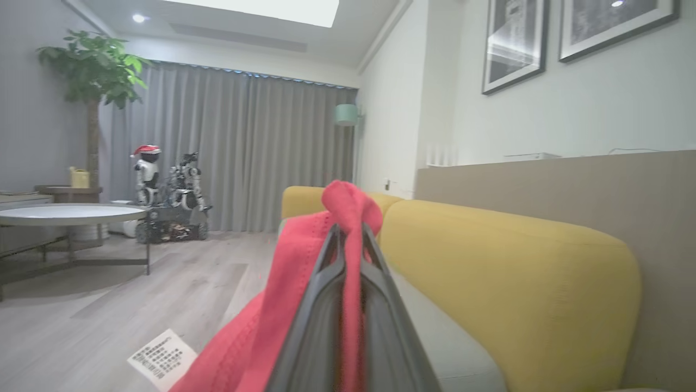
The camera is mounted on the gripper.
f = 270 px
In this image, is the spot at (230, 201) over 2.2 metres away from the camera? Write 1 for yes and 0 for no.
1
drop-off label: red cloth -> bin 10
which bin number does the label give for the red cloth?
The label says bin 10.
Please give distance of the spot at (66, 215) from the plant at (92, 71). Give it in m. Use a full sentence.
distance from the spot at (66, 215) to the plant at (92, 71) is roughly 1.71 metres
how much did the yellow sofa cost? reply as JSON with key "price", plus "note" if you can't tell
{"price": null, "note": "can't tell the price from the photo"}
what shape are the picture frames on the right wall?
They're rectangular.
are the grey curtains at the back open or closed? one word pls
Closed
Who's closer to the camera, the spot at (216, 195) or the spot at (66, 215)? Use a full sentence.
Between the spot at (66, 215) and the spot at (216, 195), the nearer to the camera turns out to be the spot at (66, 215).
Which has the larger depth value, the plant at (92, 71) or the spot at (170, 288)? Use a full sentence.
Looking at the plant at (92, 71) and the spot at (170, 288), the one further back is the plant at (92, 71).
